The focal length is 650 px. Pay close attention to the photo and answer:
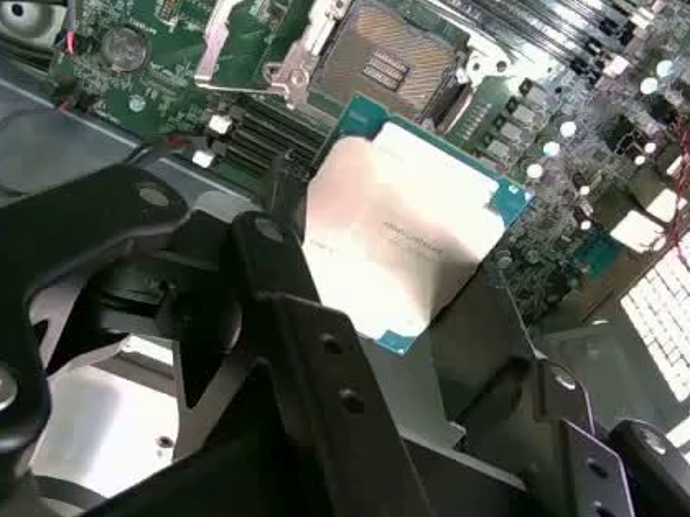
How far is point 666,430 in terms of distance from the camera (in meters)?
0.28

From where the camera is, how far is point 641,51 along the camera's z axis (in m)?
0.31

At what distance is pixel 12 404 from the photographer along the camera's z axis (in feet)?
0.20

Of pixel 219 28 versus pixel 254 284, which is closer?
pixel 254 284

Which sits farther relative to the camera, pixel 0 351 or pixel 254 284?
pixel 254 284

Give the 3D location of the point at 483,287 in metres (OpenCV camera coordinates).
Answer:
(0.033, 0.007, 0.157)

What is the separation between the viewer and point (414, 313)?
0.529ft

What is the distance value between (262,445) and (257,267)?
33 millimetres

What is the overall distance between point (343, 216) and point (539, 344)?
222 millimetres

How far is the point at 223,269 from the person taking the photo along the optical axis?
109 millimetres

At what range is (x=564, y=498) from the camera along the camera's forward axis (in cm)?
8.6

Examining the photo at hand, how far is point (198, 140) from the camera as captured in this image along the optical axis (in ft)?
1.03

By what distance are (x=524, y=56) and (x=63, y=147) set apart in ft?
0.72

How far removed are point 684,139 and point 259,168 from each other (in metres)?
0.21

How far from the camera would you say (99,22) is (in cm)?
30.2

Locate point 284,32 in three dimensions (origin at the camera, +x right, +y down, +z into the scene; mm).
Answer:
(-29, -105, 306)

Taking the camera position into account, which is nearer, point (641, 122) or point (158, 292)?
point (158, 292)
